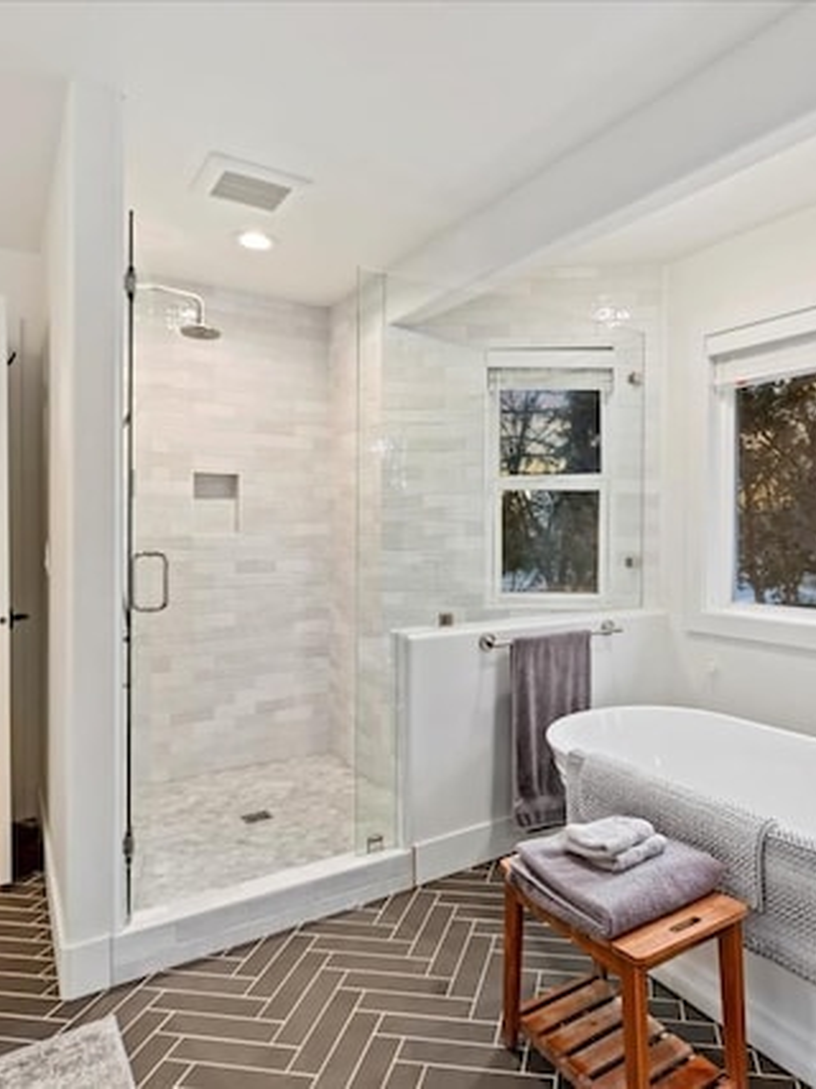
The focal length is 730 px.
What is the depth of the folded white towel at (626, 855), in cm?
180.1
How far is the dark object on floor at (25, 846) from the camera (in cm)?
295.1
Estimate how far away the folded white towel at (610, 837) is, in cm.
183.8
